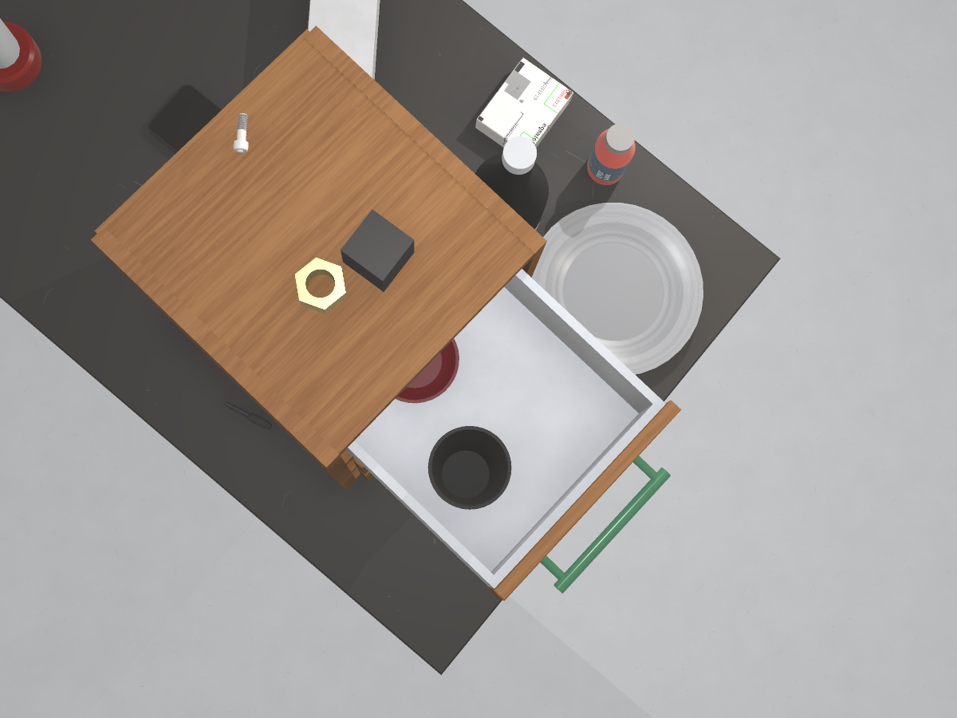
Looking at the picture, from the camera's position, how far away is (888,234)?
235.8 centimetres

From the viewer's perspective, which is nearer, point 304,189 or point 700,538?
point 304,189

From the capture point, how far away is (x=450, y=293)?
3.513 ft

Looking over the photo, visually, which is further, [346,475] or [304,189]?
[346,475]

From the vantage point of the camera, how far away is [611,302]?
4.644 feet

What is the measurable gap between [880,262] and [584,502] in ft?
4.82

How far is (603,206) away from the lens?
141.7 centimetres

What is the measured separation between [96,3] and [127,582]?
1.10 m

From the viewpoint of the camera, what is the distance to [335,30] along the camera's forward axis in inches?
54.76

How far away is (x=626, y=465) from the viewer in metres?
1.07

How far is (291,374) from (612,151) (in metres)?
0.48

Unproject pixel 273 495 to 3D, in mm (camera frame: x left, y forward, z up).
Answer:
(221, 1367, -146)

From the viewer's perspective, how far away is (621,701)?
2.20 m

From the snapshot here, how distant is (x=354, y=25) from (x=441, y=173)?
38.4 cm

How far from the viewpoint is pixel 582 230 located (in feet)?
4.66

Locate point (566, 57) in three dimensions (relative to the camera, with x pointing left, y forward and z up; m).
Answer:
(-0.165, 2.380, 0.565)
